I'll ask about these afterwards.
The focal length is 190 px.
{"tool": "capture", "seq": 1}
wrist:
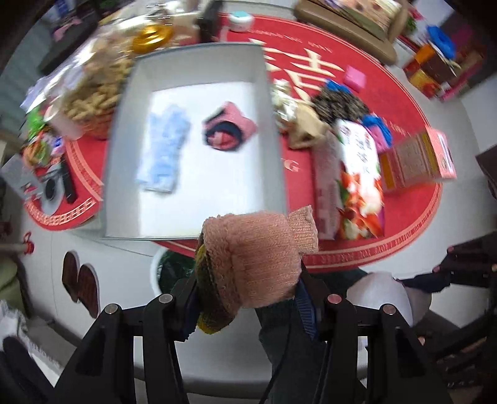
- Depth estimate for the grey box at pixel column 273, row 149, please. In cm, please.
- 21.0cm
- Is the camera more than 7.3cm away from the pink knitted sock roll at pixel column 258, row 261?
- yes
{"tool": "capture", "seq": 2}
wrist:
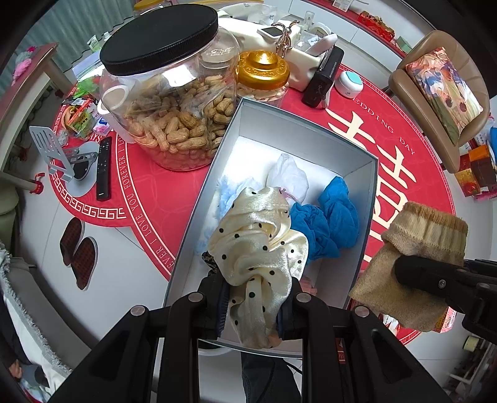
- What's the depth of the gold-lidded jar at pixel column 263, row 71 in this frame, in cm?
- 21.8cm
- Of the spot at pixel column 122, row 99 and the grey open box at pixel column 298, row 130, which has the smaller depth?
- the spot at pixel column 122, row 99
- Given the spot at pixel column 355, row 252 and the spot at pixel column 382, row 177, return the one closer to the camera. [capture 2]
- the spot at pixel column 355, row 252
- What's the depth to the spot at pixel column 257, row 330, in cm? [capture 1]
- 69.4cm
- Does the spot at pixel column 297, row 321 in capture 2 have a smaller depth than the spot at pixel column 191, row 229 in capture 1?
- yes
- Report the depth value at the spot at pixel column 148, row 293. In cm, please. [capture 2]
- 65.3cm
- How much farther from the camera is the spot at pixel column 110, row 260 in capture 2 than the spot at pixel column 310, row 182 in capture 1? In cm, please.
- 35.1cm
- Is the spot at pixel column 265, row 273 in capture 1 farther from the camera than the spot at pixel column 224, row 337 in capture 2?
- no
